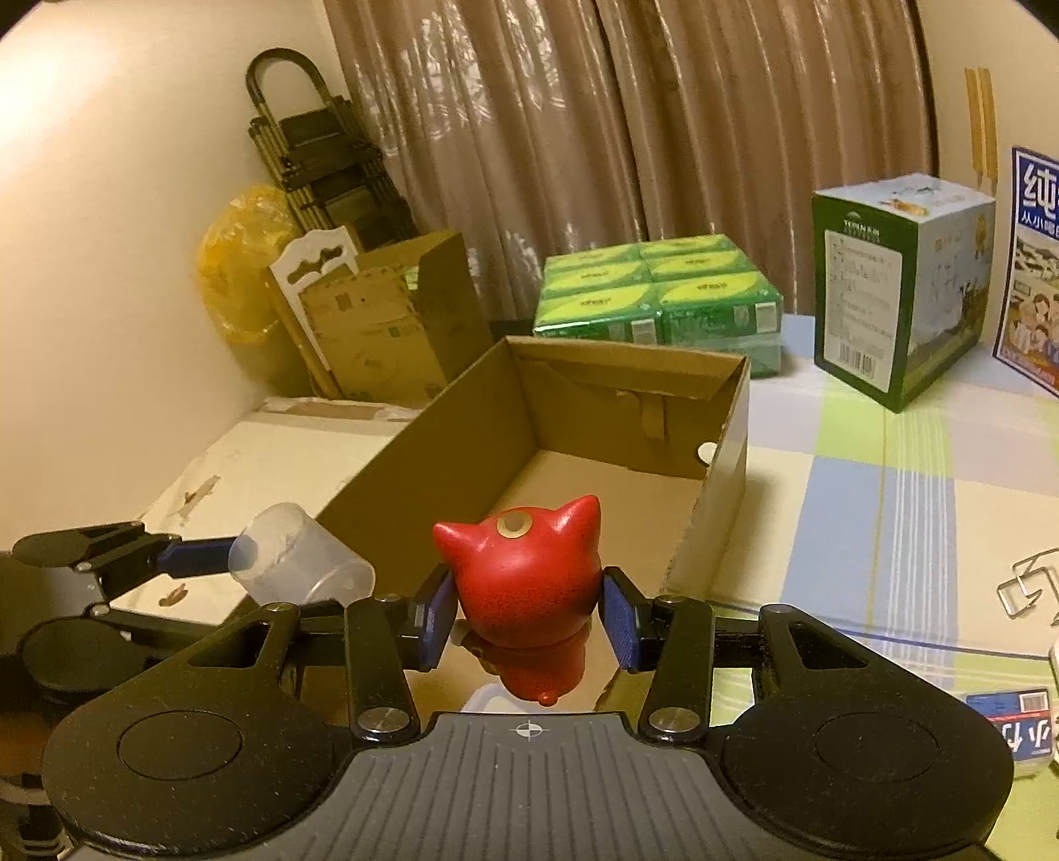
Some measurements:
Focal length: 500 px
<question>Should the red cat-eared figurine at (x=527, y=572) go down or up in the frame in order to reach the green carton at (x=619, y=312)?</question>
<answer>up</answer>
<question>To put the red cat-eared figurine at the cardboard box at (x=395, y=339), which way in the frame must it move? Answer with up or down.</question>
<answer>up</answer>
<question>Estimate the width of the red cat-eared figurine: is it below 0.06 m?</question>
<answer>yes</answer>
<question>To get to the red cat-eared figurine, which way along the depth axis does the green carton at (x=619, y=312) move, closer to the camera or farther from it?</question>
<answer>closer</answer>
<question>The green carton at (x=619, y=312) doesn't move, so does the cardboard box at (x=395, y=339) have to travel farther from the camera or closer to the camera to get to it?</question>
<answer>closer</answer>
